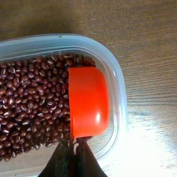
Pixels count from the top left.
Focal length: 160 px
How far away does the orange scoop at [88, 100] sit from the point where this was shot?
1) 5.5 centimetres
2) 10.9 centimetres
2) 10.9 centimetres
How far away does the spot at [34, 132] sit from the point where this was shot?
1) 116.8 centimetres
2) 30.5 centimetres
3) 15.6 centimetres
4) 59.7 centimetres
3) 15.6 centimetres
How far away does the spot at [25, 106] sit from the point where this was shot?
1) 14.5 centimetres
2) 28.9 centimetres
1) 14.5 centimetres
